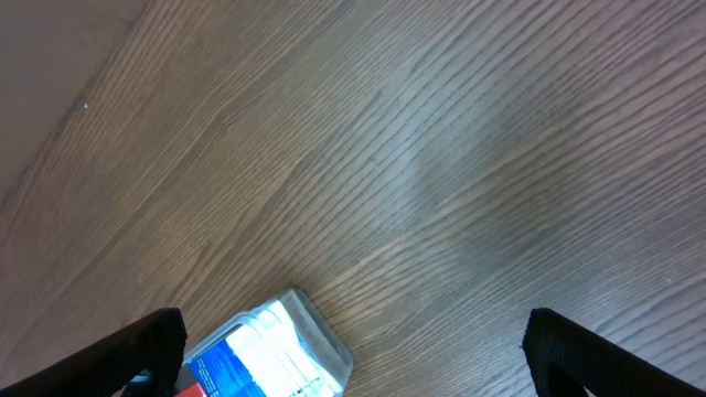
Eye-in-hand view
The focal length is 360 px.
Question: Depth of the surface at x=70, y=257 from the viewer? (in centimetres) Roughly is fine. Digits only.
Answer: 50

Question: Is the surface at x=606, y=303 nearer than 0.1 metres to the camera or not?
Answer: no

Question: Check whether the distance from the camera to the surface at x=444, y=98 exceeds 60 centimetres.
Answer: no

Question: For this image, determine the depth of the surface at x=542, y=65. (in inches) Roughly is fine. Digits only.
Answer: 12

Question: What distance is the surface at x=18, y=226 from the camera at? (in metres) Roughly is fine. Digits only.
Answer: 0.52

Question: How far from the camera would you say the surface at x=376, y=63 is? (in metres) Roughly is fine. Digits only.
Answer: 0.34

